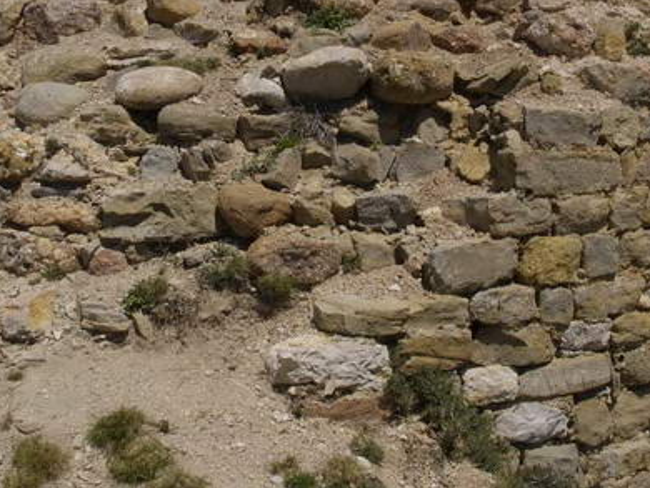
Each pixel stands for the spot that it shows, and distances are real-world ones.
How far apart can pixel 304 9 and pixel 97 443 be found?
4.79 metres

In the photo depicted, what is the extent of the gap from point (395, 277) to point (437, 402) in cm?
110

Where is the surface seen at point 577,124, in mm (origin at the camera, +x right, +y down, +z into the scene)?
(2227, -1063, 6806)

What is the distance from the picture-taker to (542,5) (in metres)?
7.81

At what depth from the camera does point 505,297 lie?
6.78 m

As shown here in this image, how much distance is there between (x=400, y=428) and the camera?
21.8 ft

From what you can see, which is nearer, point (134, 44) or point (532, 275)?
point (532, 275)

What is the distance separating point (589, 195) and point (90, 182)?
183 inches

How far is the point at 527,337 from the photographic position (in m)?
6.87

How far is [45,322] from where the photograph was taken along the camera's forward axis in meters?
6.97

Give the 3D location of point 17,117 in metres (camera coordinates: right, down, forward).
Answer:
(-3.21, -1.33, 8.17)

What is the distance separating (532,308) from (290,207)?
7.60 ft

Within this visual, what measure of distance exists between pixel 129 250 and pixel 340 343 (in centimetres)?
219

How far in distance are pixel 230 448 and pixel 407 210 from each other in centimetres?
250

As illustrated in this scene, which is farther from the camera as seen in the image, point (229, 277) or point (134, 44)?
point (134, 44)

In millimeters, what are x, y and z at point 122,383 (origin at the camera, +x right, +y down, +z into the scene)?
(-1638, 1115, 6556)

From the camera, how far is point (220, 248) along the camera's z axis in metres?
7.18

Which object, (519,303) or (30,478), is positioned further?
(519,303)

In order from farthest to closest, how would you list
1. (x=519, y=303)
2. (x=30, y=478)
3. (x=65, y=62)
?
1. (x=65, y=62)
2. (x=519, y=303)
3. (x=30, y=478)

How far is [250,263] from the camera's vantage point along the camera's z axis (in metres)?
6.99

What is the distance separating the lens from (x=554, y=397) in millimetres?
7053

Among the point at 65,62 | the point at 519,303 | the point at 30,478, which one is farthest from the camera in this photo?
the point at 65,62

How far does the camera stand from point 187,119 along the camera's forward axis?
7651 millimetres
